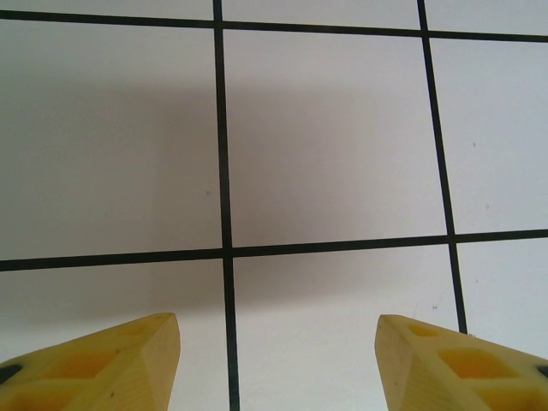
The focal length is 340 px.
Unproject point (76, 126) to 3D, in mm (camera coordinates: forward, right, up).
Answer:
(134, -78, 32)

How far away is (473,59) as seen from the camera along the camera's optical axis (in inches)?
6.52

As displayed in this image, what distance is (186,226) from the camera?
13.5 centimetres

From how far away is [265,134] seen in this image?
0.475ft

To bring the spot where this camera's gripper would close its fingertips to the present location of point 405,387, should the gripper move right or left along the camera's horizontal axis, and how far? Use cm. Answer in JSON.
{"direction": "right", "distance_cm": 2.8}

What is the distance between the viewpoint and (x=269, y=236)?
0.139 m

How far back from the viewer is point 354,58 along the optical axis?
0.512ft

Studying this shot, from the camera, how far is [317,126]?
5.86 inches

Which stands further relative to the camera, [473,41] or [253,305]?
[473,41]

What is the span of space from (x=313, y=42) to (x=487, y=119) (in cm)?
9.2

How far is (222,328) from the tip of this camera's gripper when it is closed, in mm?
45

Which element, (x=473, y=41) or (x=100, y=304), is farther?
(x=473, y=41)

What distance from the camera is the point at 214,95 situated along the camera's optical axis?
144 millimetres

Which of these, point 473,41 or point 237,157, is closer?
point 237,157

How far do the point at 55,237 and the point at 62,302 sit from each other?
0.025 m

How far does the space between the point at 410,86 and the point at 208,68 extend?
0.094m

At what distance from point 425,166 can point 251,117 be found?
8.2 cm

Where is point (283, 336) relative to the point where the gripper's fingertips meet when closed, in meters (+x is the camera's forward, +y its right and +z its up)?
(0.041, 0.003, -0.017)

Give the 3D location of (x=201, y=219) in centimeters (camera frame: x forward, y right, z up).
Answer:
(13.6, -2.8, -0.5)

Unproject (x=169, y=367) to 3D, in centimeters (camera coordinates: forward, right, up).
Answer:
(8.7, -2.7, -4.2)

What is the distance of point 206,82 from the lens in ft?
0.473

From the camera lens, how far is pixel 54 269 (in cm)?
12.6

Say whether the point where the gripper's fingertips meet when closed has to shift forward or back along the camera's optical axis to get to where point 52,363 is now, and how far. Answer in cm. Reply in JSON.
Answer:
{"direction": "back", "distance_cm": 2.8}

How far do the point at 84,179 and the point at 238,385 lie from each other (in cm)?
10.0

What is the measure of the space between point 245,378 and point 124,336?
2.74 inches
